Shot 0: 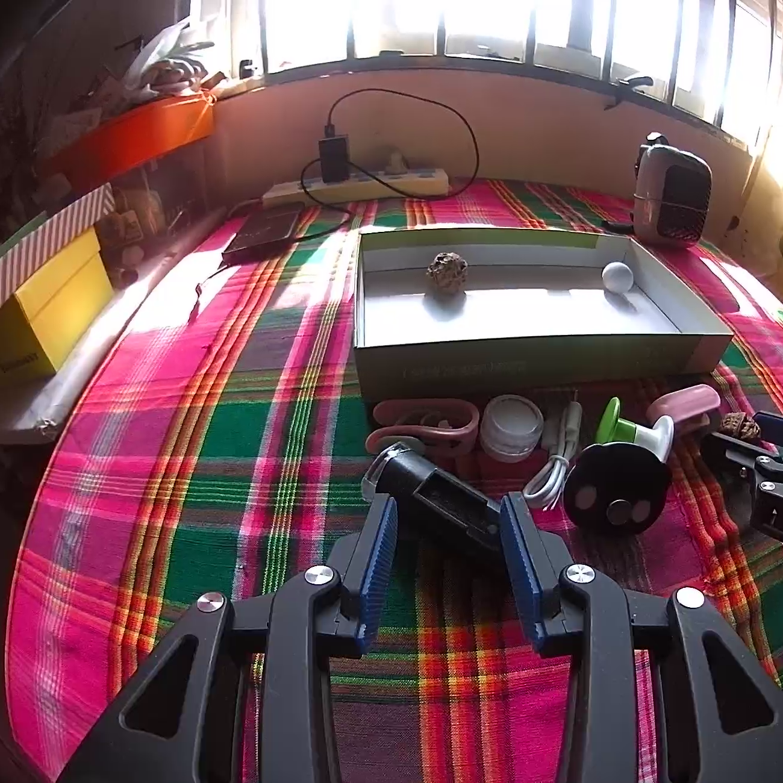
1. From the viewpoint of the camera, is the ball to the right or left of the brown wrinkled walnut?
Right.
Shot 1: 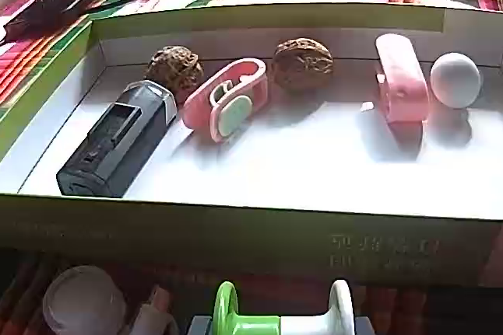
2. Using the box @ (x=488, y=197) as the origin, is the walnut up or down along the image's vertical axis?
Up.
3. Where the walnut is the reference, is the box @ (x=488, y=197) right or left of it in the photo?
Right.
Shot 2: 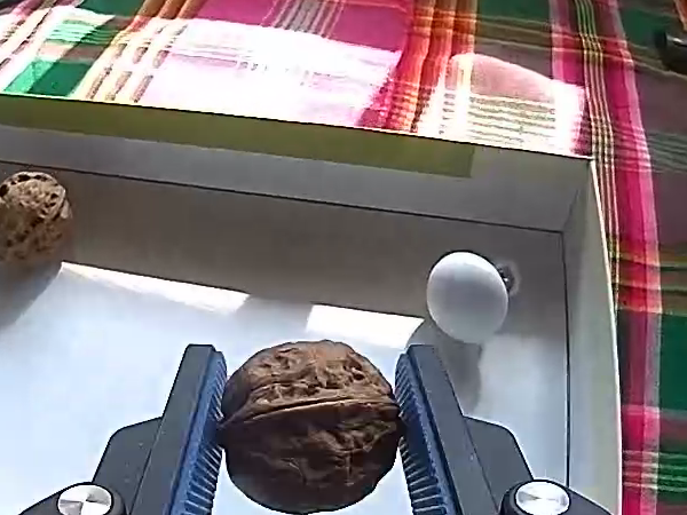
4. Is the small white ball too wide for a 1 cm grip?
Yes.
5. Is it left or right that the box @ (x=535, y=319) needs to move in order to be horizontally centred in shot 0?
Left.
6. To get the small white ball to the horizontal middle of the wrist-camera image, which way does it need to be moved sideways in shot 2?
Left.
